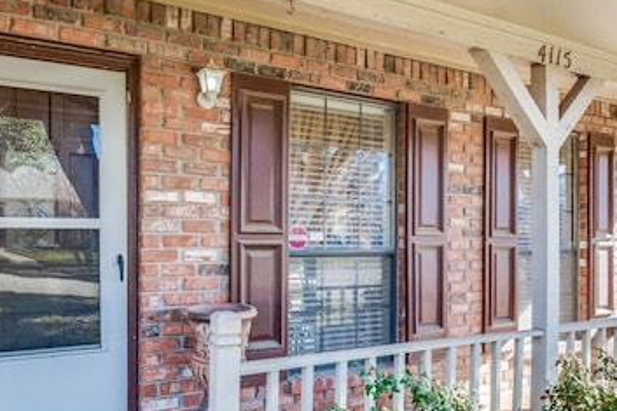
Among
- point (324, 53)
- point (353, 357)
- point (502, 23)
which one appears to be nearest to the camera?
point (353, 357)

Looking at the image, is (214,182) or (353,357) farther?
(214,182)

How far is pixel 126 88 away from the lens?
2.97 m

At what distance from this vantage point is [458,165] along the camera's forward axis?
4192 millimetres

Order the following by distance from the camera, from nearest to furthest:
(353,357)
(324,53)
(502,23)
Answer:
(353,357), (502,23), (324,53)

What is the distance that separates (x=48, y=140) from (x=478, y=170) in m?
2.98

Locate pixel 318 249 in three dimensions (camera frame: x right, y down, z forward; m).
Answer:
(0.06, 0.28, 3.64)

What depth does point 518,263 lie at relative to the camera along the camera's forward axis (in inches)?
181

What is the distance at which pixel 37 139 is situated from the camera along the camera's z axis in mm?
2742

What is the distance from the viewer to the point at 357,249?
3.80 meters

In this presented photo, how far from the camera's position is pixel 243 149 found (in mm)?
3224

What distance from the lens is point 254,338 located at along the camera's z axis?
3.22m

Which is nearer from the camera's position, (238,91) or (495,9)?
(495,9)

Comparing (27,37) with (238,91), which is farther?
(238,91)

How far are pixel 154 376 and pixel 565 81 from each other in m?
3.85

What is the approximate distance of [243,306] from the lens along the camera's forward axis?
3.04 m

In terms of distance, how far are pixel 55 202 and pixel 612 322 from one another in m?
3.13

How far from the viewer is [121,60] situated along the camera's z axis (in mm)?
2919

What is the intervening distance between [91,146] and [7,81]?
1.61 ft

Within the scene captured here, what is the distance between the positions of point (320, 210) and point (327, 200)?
3.4 inches

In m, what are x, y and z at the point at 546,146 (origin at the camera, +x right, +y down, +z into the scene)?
(1.22, -0.30, 3.01)

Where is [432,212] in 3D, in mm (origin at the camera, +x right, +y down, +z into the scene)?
(849, 50, 3975)

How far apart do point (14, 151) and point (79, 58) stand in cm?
57
